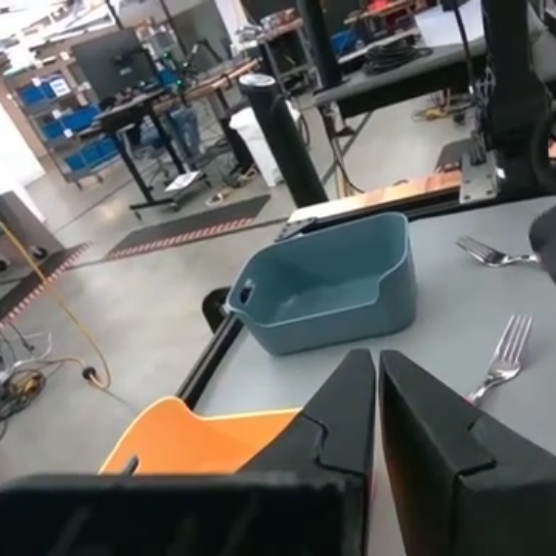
**Question:** How far should the end effector advance along its axis to be level with the fork at x=505, y=363, in cm? Return JSON.
**Answer:** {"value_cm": 28.0}

**Question:** In the wrist cam view, is the orange bin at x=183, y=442 up or down from where the gripper points, and by how much, in cm? Return JSON. Count down as positive.
**Answer:** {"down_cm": 22.8}

**Question:** How far ahead of the fingertips, in the direction they point, is the orange bin, in cm? Return JSON.
**Answer:** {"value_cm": 26.9}

**Question:** Need the left-right offset of the fork at x=505, y=363 wrt the fingertips. (Unit: cm) Return JSON. Use signs: + is right.
**Answer:** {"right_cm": 13.8}

**Question:** State whether the orange bin appears left or right of the gripper. Return JSON.
**Answer:** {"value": "left"}

